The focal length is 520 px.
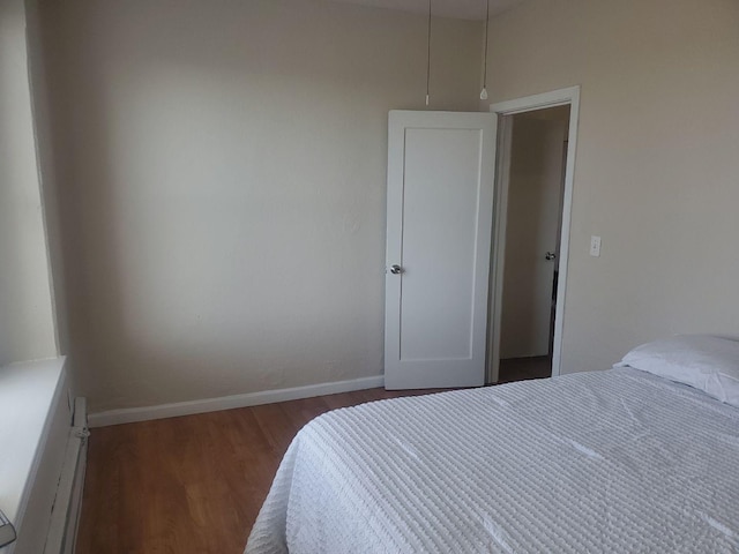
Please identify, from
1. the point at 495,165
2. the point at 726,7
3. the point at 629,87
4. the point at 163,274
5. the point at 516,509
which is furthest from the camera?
the point at 495,165

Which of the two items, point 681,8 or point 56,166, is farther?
point 56,166

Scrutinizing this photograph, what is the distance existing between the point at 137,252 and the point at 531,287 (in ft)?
10.3

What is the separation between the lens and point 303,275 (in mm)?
3537

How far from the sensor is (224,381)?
3.45m

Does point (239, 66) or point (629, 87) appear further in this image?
point (239, 66)

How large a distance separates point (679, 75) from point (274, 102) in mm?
2220

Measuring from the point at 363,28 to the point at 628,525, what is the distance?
3.23 meters

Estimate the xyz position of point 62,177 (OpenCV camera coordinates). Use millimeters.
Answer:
(-1681, -548, 2867)

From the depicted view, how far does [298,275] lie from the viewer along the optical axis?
11.6ft

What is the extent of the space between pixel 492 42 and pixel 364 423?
3.05 m

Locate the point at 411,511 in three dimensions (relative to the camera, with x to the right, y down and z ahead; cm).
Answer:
(10, 57, 128)

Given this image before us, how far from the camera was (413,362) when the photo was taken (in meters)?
3.82

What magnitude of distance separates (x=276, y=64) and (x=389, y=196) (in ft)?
3.64

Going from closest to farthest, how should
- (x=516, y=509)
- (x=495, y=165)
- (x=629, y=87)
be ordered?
(x=516, y=509), (x=629, y=87), (x=495, y=165)

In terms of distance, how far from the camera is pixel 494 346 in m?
4.02

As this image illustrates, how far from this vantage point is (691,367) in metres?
2.02

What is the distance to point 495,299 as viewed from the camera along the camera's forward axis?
396 centimetres

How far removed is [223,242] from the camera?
3.28 meters

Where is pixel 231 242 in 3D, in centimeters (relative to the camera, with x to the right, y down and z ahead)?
(-87, -21, 330)

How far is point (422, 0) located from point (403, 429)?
2.80 meters

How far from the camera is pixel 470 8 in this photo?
11.4 feet

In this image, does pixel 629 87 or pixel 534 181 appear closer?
pixel 629 87
